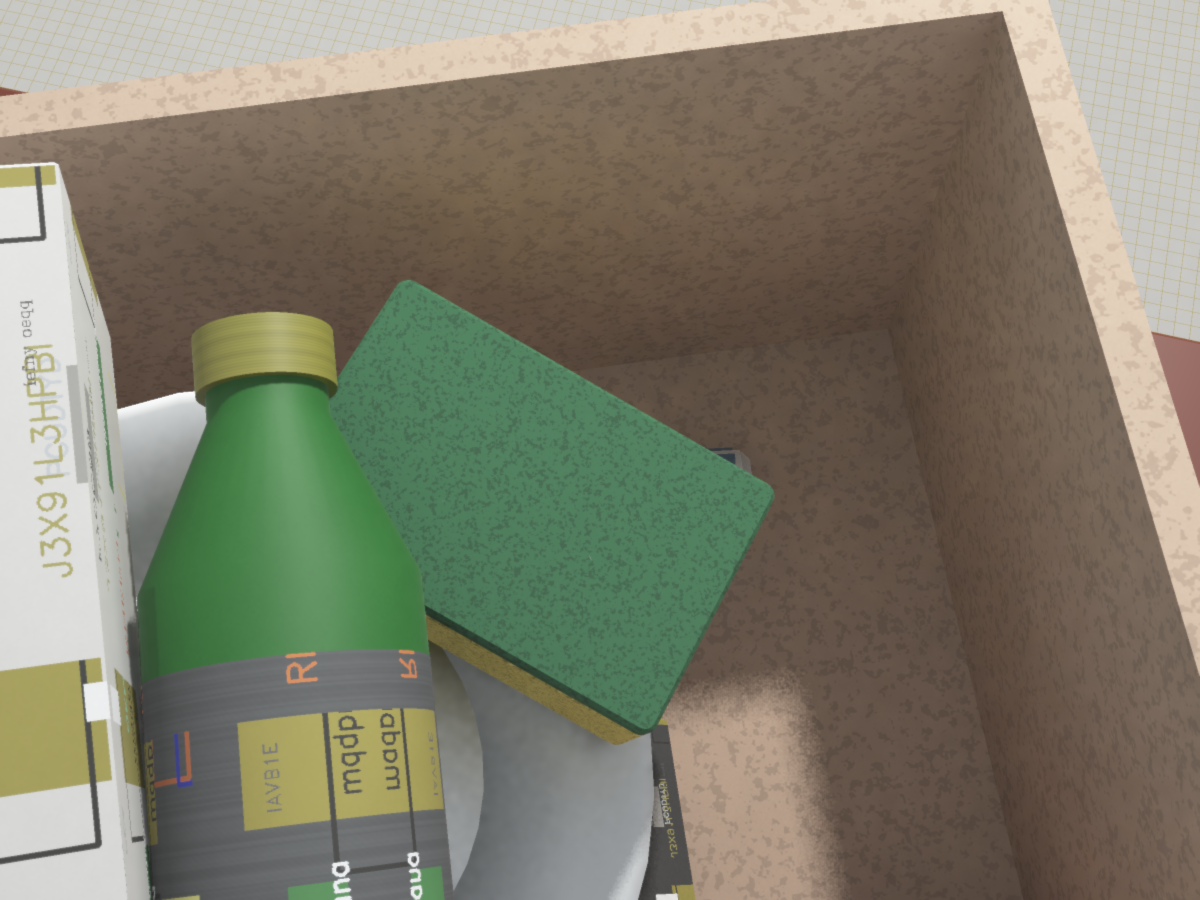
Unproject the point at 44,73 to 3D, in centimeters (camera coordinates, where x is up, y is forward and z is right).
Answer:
(39.0, 156.9, -57.5)

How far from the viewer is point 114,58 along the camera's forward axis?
1575 mm

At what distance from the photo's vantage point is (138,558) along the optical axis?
368 millimetres

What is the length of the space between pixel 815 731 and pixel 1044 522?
0.117 metres

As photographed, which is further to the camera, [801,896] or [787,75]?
[801,896]

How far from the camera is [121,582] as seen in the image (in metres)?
0.303

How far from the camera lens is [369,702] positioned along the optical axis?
28.7 cm

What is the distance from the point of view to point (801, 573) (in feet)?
1.576

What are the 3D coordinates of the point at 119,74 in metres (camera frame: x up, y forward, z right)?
(0.389, 1.567, -0.497)

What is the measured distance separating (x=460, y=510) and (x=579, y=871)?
0.324 ft

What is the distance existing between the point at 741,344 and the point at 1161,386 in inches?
7.92

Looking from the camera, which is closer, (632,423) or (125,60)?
(632,423)

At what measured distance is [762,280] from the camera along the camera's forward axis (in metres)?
0.467

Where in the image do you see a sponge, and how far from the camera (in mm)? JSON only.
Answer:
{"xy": [544, 513], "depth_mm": 349}

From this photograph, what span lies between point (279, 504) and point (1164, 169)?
139.4cm

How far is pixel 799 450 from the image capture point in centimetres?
49.6

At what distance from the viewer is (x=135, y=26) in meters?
1.590
